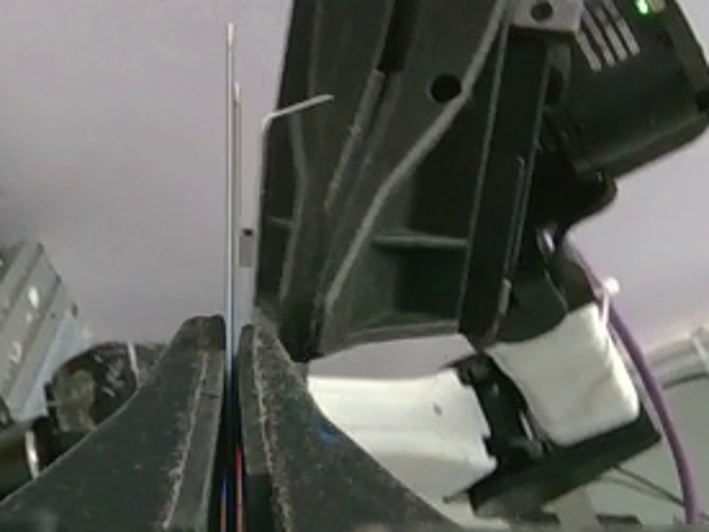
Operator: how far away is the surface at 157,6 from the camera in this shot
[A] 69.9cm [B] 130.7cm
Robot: [A] 69.9cm
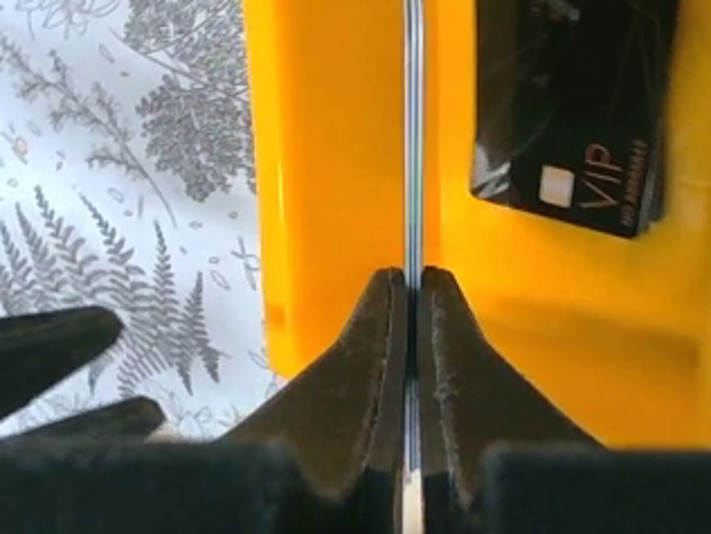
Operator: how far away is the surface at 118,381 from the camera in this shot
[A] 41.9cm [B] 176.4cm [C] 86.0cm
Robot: [A] 41.9cm
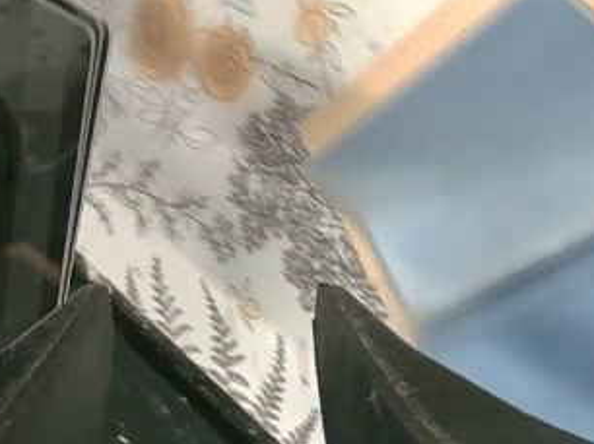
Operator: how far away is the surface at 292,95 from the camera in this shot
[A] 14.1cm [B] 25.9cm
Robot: [B] 25.9cm
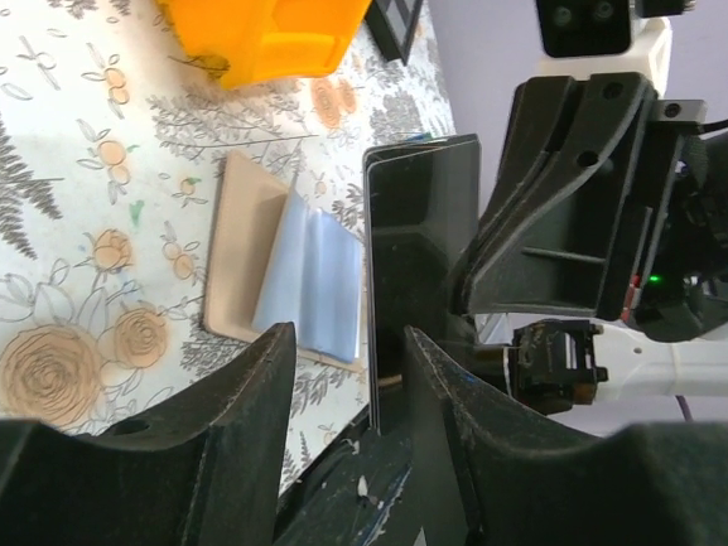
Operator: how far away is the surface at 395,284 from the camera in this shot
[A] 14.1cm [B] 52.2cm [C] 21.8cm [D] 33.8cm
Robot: [A] 14.1cm
